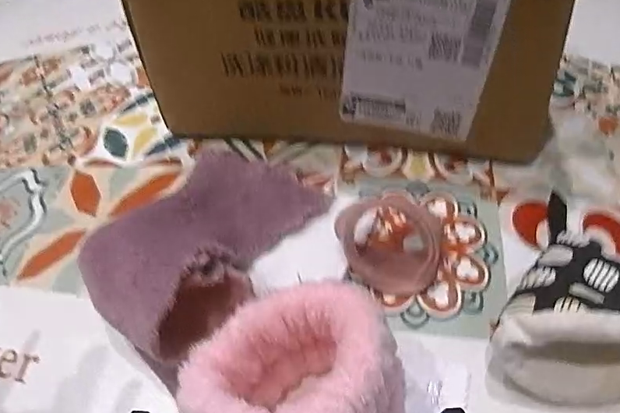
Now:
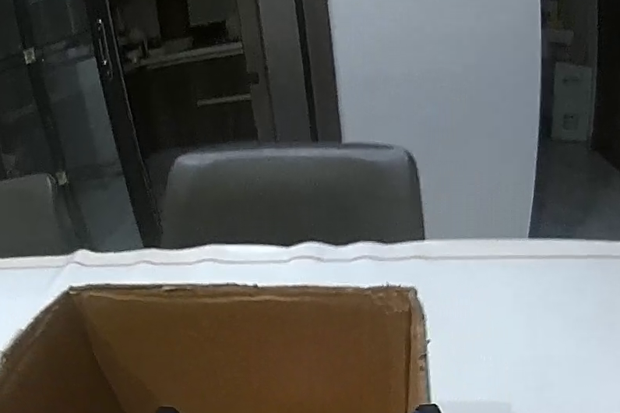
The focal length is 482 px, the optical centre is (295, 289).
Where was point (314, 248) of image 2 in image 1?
out of view
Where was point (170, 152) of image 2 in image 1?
out of view
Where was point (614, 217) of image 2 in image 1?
out of view
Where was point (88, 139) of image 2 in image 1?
out of view
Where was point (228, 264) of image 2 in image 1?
out of view
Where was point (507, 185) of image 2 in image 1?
out of view
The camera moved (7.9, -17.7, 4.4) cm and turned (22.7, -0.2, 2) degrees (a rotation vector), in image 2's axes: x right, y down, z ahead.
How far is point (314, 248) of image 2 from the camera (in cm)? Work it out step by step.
In image 1: out of view, so can't triangulate
Depth ≈ 60.9 cm
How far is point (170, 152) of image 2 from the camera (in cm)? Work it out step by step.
In image 1: out of view, so can't triangulate
Depth ≈ 330.8 cm
